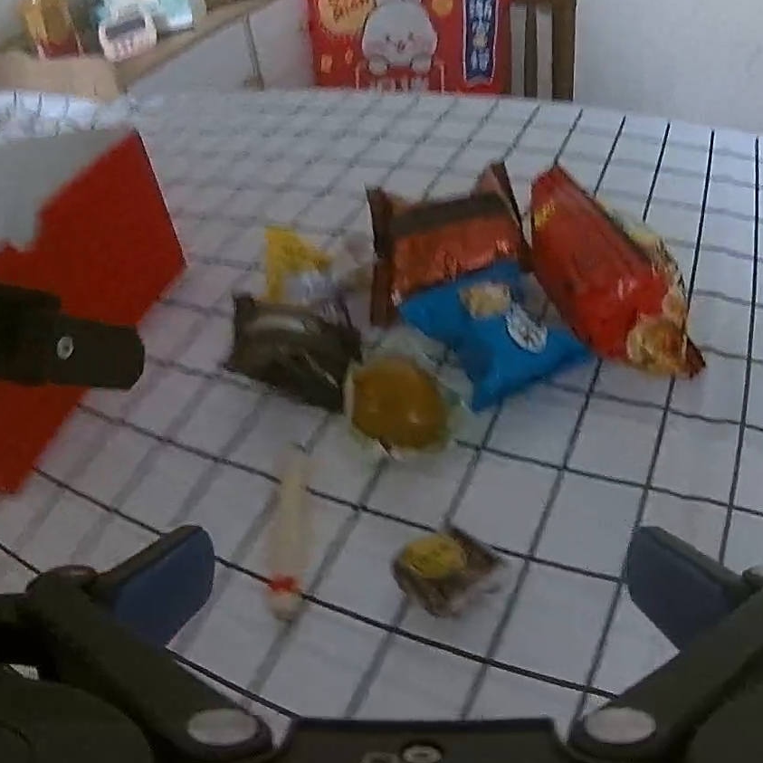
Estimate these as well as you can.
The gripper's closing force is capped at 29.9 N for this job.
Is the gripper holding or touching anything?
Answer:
No, its jaws are open and don't appear to be holding anything.
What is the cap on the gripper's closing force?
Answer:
29.9 N
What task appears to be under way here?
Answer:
Probably picking up wrapped snacks
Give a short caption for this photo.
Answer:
Wrapped snacks on a checked surface
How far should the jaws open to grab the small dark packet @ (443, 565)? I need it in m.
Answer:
0.032 metres
